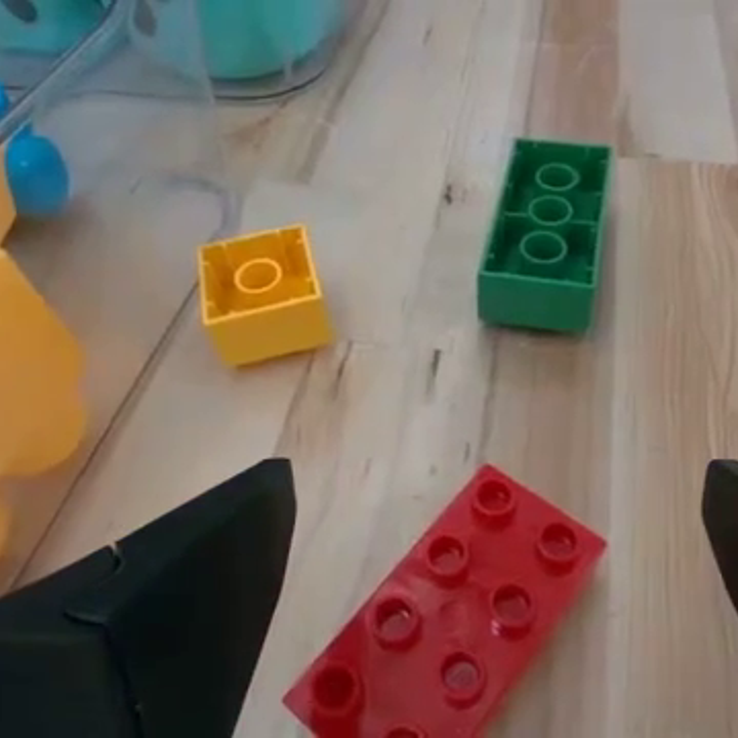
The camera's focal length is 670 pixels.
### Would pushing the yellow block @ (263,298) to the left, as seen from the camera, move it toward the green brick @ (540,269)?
no

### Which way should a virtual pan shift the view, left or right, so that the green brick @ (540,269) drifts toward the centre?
right

